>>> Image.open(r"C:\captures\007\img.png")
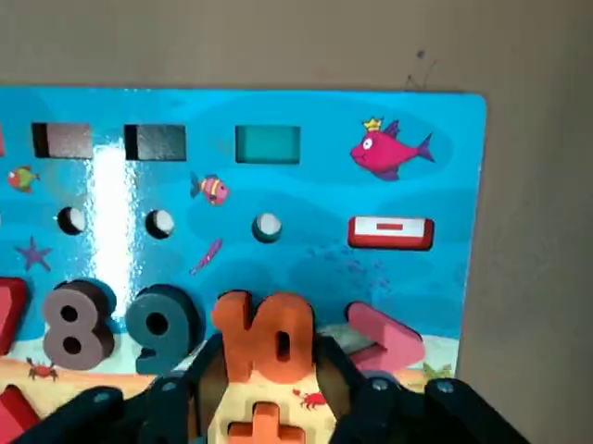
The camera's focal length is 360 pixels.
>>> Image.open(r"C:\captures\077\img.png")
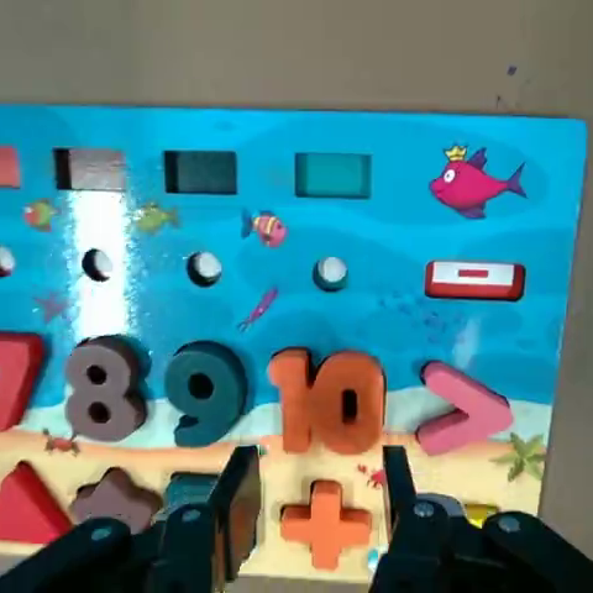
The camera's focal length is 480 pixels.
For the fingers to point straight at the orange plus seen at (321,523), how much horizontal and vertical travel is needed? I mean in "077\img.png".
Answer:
Left by 2 millimetres; down by 34 millimetres
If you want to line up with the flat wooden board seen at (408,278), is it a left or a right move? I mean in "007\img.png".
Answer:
Right
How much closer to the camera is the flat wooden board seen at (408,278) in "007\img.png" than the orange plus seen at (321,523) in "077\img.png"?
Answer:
37 millimetres
